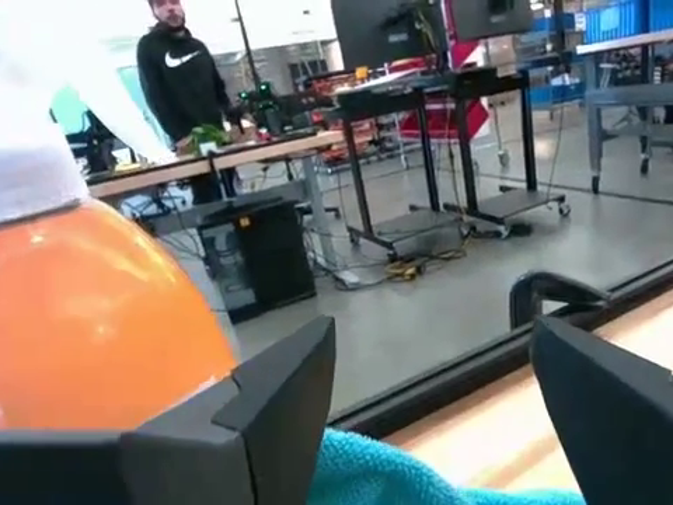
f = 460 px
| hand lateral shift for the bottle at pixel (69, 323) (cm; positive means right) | -9.9 |
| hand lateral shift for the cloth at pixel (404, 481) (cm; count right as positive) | -0.7 |
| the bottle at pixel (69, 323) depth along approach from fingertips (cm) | 1.2 |
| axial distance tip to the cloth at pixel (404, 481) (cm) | 1.6 |
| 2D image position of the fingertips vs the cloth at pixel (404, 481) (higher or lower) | higher |
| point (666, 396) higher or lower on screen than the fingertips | lower |
